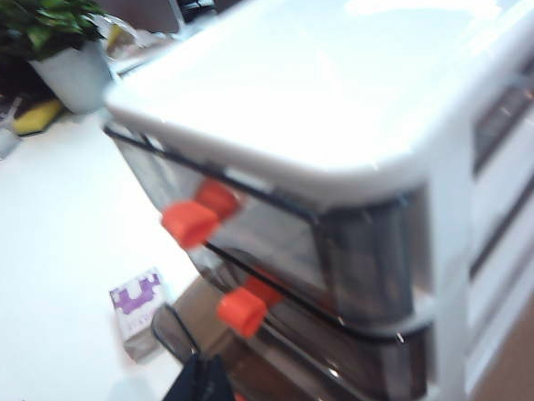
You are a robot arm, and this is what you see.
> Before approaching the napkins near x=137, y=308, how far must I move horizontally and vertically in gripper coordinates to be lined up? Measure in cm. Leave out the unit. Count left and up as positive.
(9.4, -19.3)
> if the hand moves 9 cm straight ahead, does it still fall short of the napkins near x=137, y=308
yes
